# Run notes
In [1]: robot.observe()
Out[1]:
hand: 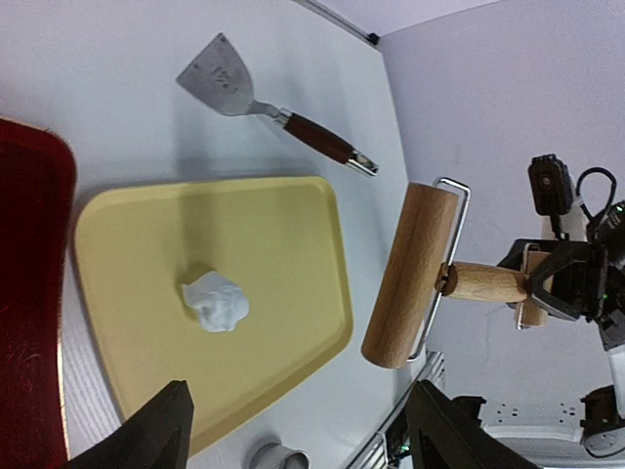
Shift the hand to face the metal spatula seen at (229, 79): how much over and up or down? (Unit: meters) Jog 0.077 metres left and 0.090 metres up.
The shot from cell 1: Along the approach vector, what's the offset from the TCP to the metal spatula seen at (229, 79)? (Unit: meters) Roughly 0.282 metres.
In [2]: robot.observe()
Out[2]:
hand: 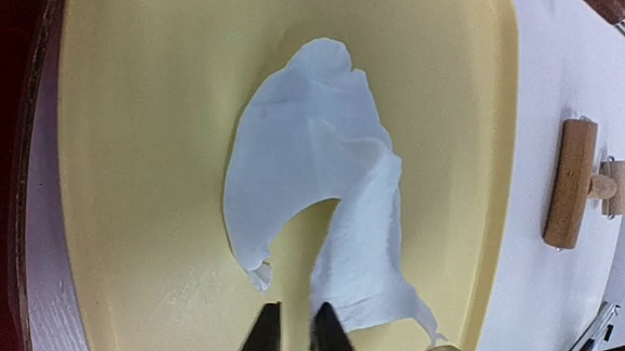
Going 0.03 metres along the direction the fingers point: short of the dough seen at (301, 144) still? Yes
